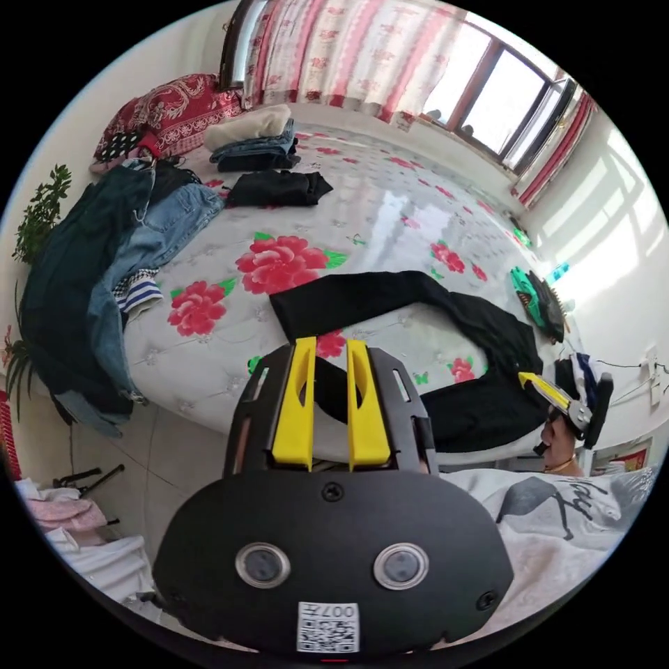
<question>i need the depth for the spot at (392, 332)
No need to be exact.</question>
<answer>About 16 inches</answer>
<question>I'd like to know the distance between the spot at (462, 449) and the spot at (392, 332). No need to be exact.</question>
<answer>About 12 inches</answer>
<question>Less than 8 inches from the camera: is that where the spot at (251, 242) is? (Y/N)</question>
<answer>N</answer>
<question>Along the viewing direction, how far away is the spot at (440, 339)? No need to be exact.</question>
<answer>About 17 inches</answer>
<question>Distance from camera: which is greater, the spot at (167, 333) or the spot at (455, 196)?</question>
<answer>The spot at (455, 196)</answer>
